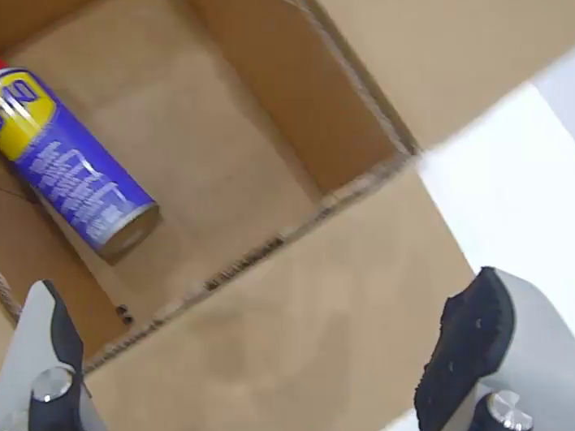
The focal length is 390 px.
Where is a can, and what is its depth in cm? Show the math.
Location: (56, 154)
Edges: (23, 177), (82, 123)
Size in pixels = sqrt((82 - 23)^2 + (177 - 123)^2) = 80 px
Physical size: about 6.1 cm
Depth = focal length * physical size / size in pixels = 390 * 6.1 / 80 = 29.7 cm
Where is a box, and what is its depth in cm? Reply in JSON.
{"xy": [265, 29], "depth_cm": 27.5}
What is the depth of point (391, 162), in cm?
22.1
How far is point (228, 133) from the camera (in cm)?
36.5
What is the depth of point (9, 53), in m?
0.351
